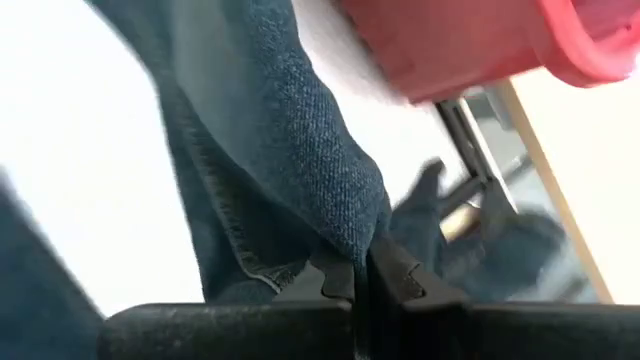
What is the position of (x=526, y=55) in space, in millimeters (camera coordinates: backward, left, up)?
(-266, -171, 105)

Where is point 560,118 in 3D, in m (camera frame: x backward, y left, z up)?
(-0.466, -0.349, 0.091)

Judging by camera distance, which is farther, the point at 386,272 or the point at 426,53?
the point at 426,53

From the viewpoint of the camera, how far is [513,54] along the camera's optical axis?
271 millimetres

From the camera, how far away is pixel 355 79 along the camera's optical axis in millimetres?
379

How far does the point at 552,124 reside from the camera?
0.460m

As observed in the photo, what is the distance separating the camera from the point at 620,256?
50.2 centimetres

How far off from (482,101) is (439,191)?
136mm

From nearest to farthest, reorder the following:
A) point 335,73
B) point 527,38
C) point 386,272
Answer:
point 386,272
point 527,38
point 335,73

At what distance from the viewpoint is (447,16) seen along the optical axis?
289 mm

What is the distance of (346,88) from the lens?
0.376m

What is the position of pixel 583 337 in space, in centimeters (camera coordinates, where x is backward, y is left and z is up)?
(-3.5, -2.8, -1.7)

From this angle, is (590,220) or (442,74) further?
(590,220)

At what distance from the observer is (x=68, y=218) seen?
276 millimetres

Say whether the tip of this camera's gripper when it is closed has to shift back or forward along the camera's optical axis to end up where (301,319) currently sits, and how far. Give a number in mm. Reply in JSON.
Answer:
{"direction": "back", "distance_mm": 74}

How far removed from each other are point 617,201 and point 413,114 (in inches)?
14.93

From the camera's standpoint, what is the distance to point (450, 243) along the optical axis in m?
0.402

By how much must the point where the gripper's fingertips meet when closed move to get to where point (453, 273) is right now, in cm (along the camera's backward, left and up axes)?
(-27.1, -14.6, -9.0)

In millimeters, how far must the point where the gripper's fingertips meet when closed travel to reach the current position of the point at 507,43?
255

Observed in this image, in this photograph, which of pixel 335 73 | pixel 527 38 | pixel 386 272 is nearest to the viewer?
pixel 386 272

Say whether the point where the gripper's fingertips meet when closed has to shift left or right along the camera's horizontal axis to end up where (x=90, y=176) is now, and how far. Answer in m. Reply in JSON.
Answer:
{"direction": "left", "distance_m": 0.214}

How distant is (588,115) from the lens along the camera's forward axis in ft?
1.586

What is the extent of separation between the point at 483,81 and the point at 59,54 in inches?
15.12

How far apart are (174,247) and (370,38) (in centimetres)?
30.2

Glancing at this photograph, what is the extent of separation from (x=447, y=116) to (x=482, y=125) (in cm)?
5.4

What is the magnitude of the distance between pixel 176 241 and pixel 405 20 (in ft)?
1.020

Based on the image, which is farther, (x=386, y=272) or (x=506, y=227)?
(x=506, y=227)
